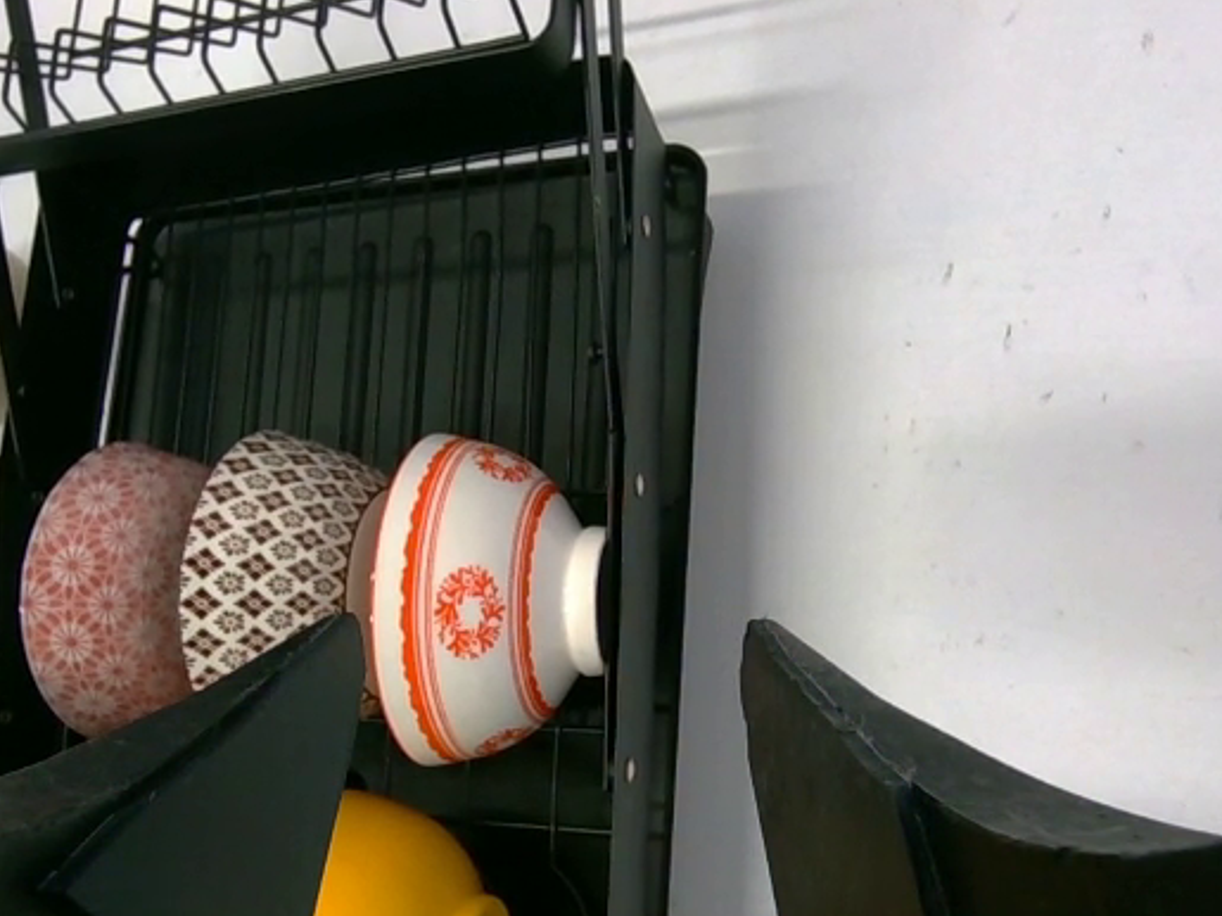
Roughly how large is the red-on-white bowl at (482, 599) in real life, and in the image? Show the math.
Physical span ≈ 10.0 cm
Opposite edges: (487, 444), (487, 753)
Span in the image = 753 - 444 = 309 px
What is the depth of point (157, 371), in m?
0.468
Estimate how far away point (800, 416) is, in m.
0.395
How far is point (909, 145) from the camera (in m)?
0.399
